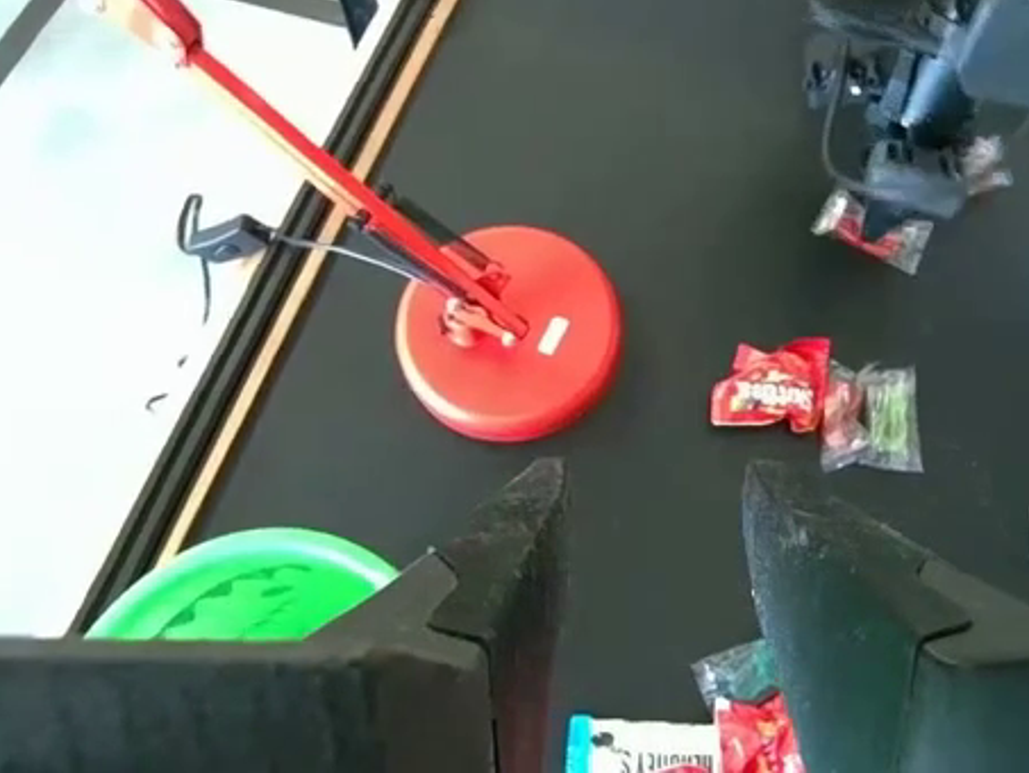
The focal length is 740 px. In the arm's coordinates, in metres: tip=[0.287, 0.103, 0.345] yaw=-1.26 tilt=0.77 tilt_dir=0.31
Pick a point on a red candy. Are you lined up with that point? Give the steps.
Red candy: pixel (771, 389)
Spot straight below the gripper: (619, 645)
Gap right in the picture ≈ 0.101 m
Gap up in the picture ≈ 0.154 m
Picture right, in the arm's axes = (cos(yaw), sin(yaw)) = (cos(-1.26), sin(-1.26)) = (0.306, -0.952)
Picture up, in the arm's axes = (-sin(yaw), cos(yaw)) = (0.952, 0.306)
Move = gap right * picture right + gap up * picture up = 0.101 * (0.306, -0.952) + 0.154 * (0.952, 0.306) = (0.178, -0.049) m
Target = tip + move = (0.287, 0.103) + (0.178, -0.049) = (0.465, 0.054) m
Distance to move = sqrt(0.178^2 + (-0.049)^2) = 0.185 m
Lined up (within 0.02 m)? 0.185 >= 0.02, so no
